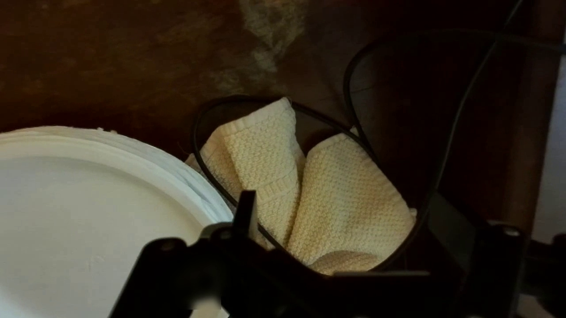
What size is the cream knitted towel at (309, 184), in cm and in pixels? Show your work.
Actual size ~ 17.0 cm
Edges: (243, 118), (384, 259)
Size in pixels = sqrt((384 - 243)**2 + (259 - 118)**2) = 199 px
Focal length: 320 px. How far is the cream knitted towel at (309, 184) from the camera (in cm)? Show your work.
Depth = focal length * actual size / size in pixels = 320 * 17.0 / 199 = 27.3 cm
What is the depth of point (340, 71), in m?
0.27
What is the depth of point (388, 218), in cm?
27.4
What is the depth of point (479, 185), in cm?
23.0
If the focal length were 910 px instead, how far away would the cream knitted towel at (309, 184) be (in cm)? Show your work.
Depth = focal length * actual size / size in pixels = 910 * 17.0 / 199 = 77.7 cm
